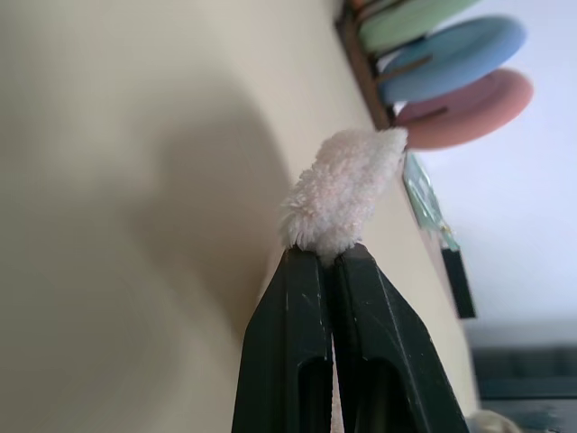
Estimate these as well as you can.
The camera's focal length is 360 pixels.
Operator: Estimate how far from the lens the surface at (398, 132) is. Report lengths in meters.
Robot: Somewhere near 0.101 meters.
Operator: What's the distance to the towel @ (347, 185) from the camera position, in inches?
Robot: Approximately 3.4 inches.
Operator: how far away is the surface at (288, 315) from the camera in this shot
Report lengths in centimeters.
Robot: 6.4 centimeters, roughly.
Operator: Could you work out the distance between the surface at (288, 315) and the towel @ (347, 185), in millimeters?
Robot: About 37 millimeters.
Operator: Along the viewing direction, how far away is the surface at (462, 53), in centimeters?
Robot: About 42.0 centimeters from the camera.
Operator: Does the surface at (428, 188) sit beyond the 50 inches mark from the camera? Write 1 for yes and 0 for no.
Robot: 0
